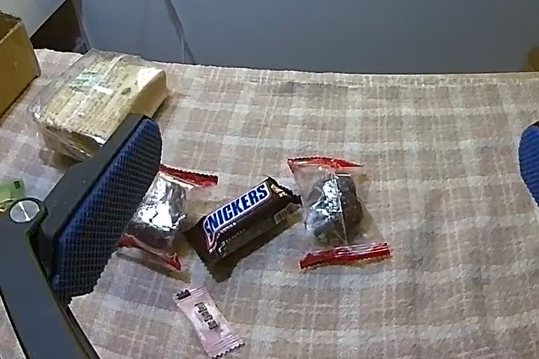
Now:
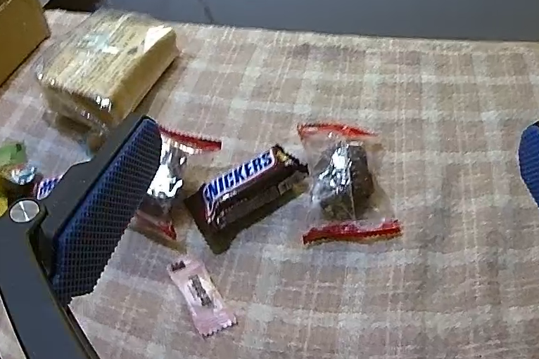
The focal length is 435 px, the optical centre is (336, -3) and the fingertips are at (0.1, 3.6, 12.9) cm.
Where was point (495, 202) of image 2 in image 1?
[476, 223]
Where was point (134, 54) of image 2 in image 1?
[128, 94]
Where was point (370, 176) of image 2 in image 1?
[359, 204]
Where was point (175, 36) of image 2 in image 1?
[165, 76]
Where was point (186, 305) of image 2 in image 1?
[194, 330]
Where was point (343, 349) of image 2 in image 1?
out of view
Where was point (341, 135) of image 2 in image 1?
[330, 167]
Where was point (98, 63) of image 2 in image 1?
[95, 103]
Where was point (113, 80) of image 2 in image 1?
[110, 120]
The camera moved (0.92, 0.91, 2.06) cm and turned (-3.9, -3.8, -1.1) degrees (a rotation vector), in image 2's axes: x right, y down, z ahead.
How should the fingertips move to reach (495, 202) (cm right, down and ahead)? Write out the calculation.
Match in image 1: (476, 223)
Lens distortion: too large to triangulate
Depth ≈ 24.1 cm
Right of the camera ≈ 10.1 cm
Down from the camera ≈ 13.1 cm
Offset = (right, down, depth) − fingertips = (10.1, 13.1, 24.1) − (0.1, 3.6, 12.9) = (10.0, 9.5, 11.2) cm
Between the fingers? no
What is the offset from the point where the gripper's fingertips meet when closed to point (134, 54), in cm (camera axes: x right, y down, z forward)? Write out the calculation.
Match in image 1: (128, 94)
Lens distortion: too large to triangulate
Depth ≈ 30.5 cm
Right of the camera ≈ -15.5 cm
Down from the camera ≈ 4.4 cm
Offset = (right, down, depth) − fingertips = (-15.5, 4.4, 30.5) − (0.1, 3.6, 12.9) = (-15.6, 0.8, 17.6) cm
Between the fingers? no
